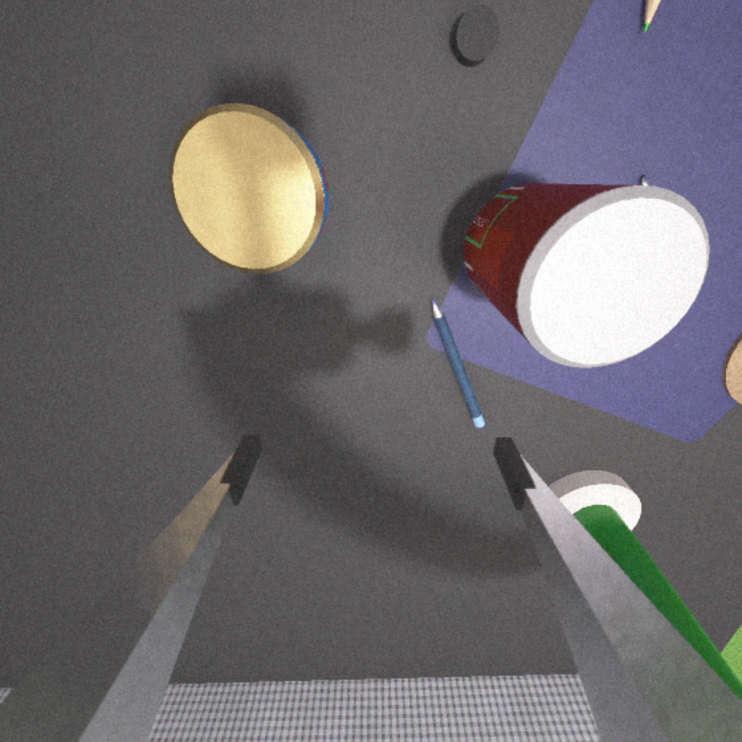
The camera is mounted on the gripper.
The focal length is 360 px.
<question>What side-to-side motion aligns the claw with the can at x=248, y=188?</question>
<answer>Left: 2.8in.</answer>
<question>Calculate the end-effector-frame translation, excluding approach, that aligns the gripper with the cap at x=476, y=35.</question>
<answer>Right: 1.9in, up: 6.1in.</answer>
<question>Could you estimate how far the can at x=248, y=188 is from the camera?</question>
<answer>7.6in.</answer>
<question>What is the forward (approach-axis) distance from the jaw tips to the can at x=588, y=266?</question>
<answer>1.3in.</answer>
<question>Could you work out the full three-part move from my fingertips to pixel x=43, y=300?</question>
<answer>Left: 9.6in, up: 0.5in, forward: 5.5in.</answer>
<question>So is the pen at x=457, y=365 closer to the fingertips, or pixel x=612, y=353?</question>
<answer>Pixel x=612, y=353.</answer>
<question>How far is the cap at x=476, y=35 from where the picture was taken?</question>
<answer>7.1in.</answer>
